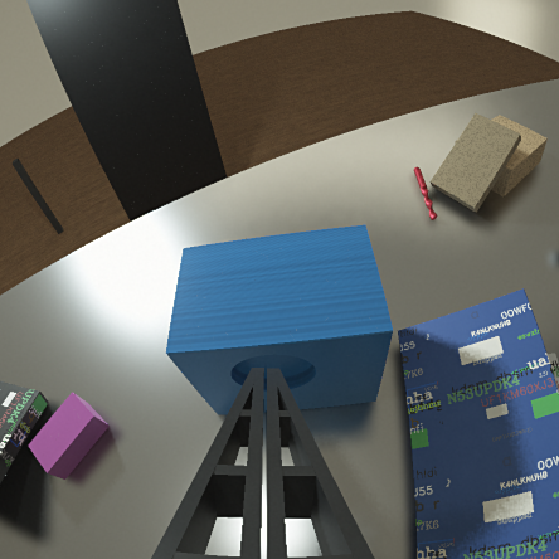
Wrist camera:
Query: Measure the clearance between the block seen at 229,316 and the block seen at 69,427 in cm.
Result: ~7.1 centimetres
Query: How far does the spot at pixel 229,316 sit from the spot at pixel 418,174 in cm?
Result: ~23.5 centimetres
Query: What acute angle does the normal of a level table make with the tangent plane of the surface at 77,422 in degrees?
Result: ~89 degrees
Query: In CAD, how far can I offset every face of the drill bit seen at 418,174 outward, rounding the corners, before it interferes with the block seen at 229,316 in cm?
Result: ~10.5 centimetres
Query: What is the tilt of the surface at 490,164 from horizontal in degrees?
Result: ~36 degrees
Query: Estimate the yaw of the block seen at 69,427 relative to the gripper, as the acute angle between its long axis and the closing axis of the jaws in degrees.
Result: ~55 degrees
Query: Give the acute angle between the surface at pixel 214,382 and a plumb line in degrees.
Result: ~0 degrees
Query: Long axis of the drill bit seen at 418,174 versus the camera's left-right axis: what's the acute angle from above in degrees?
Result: ~87 degrees
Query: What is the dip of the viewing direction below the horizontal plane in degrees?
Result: ~50 degrees
